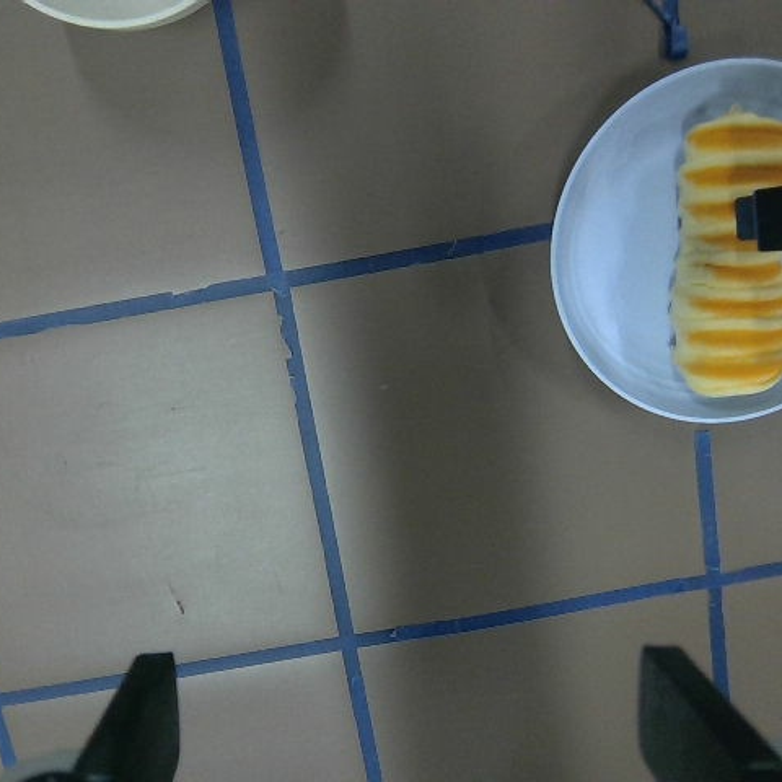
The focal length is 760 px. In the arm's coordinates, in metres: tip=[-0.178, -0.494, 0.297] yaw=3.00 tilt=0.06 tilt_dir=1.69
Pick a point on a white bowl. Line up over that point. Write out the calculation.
White bowl: at (613, 245)
Spot straight below the gripper: (360, 403)
Offset right in the picture ≈ 0.150 m
Offset up in the picture ≈ 0.091 m
Picture right, in the arm's axes = (cos(yaw), sin(yaw)) = (cos(3.00), sin(3.00)) = (-0.990, 0.141)
Picture up, in the arm's axes = (-sin(yaw), cos(yaw)) = (-0.141, -0.990)
Move = offset right × picture right + offset up × picture up = 0.150 × (-0.990, 0.141) + 0.091 × (-0.141, -0.990) = (-0.161, -0.069) m
Target = tip + move = (-0.178, -0.494) + (-0.161, -0.069) = (-0.339, -0.563) m
Distance to move = √((-0.161)² + (-0.069)²) = 0.175 m
Lined up before moving (within 0.02 m)? 0.175 ≥ 0.02, so no
